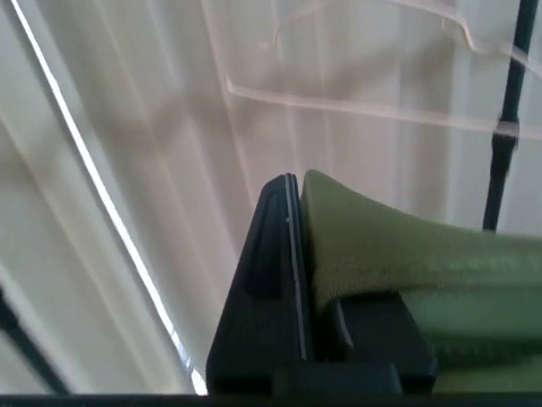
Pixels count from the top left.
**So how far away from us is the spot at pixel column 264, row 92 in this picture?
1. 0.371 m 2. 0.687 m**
2

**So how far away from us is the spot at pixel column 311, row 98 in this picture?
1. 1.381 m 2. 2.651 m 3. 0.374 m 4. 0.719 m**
4

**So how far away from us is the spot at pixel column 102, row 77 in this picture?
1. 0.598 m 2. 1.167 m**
1

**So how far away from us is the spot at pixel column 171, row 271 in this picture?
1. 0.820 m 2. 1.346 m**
1

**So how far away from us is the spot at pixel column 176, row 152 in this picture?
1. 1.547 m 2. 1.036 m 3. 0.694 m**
3

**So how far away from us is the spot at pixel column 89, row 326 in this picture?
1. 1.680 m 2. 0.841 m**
2

